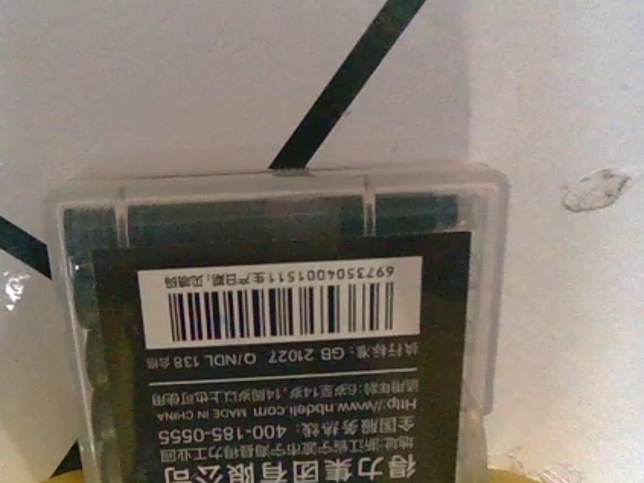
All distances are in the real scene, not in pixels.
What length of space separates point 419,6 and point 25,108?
2.00 inches

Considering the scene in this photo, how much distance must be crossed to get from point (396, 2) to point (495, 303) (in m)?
0.04

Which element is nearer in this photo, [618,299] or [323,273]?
[323,273]

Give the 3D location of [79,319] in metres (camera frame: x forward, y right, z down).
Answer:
(0.068, -0.029, 0.009)

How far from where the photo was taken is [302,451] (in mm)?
74

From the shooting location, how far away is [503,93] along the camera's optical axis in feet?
0.27

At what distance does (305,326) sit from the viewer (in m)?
0.07

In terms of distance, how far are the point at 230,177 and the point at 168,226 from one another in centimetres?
1.3

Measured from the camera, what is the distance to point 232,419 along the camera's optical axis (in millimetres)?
72

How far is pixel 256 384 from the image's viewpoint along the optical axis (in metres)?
0.07

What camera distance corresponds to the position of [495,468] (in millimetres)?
96

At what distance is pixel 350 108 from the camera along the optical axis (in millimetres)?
80

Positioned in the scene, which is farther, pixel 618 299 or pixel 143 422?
pixel 618 299

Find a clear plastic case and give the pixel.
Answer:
(274, 372)

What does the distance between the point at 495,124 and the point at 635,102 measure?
1.9 centimetres

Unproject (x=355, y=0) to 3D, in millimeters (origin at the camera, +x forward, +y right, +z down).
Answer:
(77, 4, -29)

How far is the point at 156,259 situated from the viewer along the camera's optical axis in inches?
2.65
